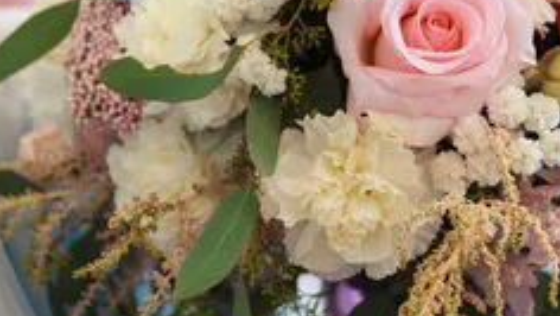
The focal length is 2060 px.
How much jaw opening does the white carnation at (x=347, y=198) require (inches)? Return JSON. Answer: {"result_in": 3}
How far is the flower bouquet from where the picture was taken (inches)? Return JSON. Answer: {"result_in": 33}
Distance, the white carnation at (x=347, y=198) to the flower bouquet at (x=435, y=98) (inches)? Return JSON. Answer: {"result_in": 2}
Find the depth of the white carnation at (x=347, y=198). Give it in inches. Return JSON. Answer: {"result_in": 33}
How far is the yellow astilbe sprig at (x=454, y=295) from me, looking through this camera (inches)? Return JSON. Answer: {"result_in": 32}
